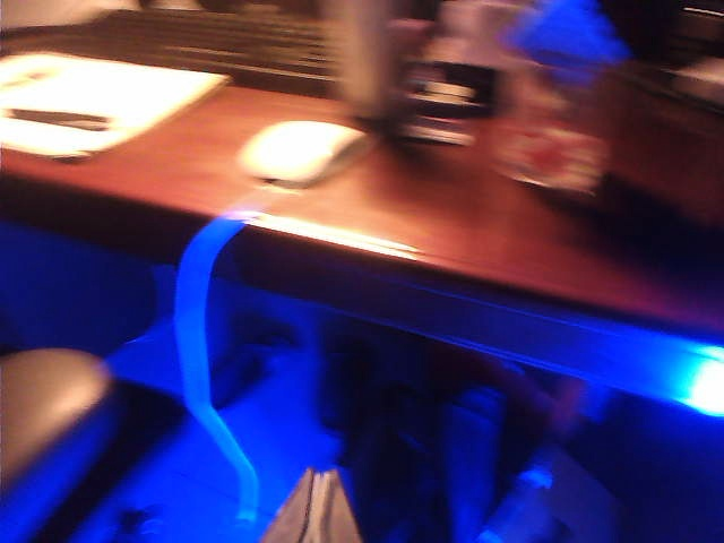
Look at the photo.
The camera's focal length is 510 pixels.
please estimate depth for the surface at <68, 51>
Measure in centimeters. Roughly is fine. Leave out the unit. 69
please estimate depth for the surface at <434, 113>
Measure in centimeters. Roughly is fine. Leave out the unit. 53
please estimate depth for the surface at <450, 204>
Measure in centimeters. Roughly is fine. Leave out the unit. 39
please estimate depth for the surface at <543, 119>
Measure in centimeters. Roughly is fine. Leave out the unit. 39
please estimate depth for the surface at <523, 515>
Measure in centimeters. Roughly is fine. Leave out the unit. 77
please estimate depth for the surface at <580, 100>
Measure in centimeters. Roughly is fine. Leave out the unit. 37
